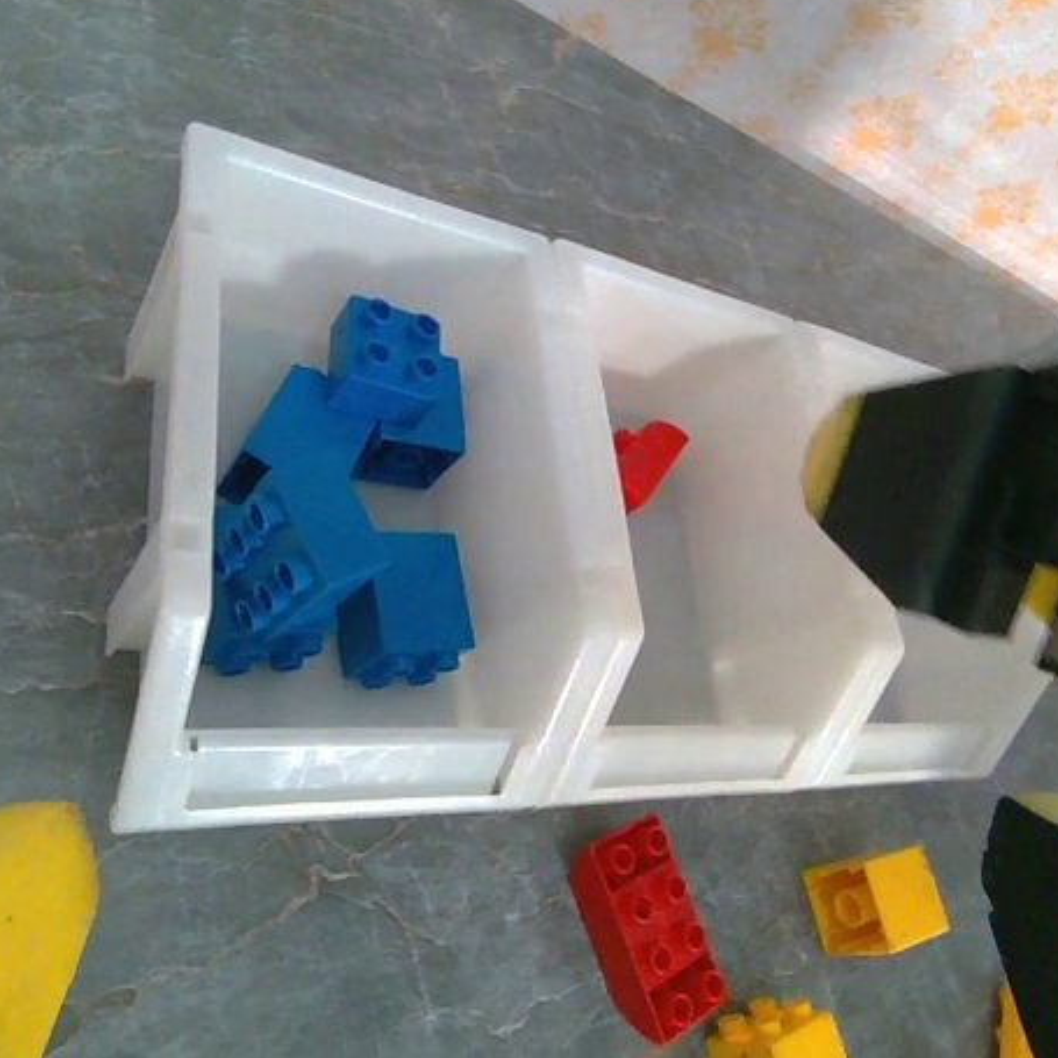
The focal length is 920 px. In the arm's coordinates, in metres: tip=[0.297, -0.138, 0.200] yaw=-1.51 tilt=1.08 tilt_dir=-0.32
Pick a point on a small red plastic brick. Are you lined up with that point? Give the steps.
Small red plastic brick: pixel (638, 912)
Where the gripper would land if lowered straight down: (121, 946)
Error right in the picture ≈ 0.153 m
Error up in the picture ≈ 0.013 m
Picture right, in the arm's axes = (cos(yaw), sin(yaw)) = (cos(-1.51), sin(-1.51)) = (0.061, -0.998)
Picture up, in the arm's axes = (-sin(yaw), cos(yaw)) = (0.998, 0.061)
Move = error right * picture right + error up * picture up = 0.153 * (0.061, -0.998) + 0.013 * (0.998, 0.061) = (0.022, -0.152) m
Target = tip + move = (0.297, -0.138) + (0.022, -0.152) = (0.319, -0.290) m
Length of the move = sqrt(0.022^2 + (-0.152)^2) = 0.154 m
Lined up (within 0.02 m)? 0.154 >= 0.02, so no
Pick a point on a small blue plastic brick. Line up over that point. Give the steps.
Small blue plastic brick: pixel (405, 626)
Where the gripper would land if lowered straight down: (121, 946)
Error right in the picture ≈ 0.056 m
Error up in the picture ≈ 0.086 m
Picture right, in the arm's axes = (cos(yaw), sin(yaw)) = (cos(-1.51), sin(-1.51)) = (0.061, -0.998)
Picture up, in the arm's axes = (-sin(yaw), cos(yaw)) = (0.998, 0.061)
Move = error right * picture right + error up * picture up = 0.056 * (0.061, -0.998) + 0.086 * (0.998, 0.061) = (0.089, -0.051) m
Target = tip + move = (0.297, -0.138) + (0.089, -0.051) = (0.386, -0.189) m
Length of the move = sqrt(0.089^2 + (-0.051)^2) = 0.103 m
Lined up before moving (within 0.02 m)? 0.103 >= 0.02, so no
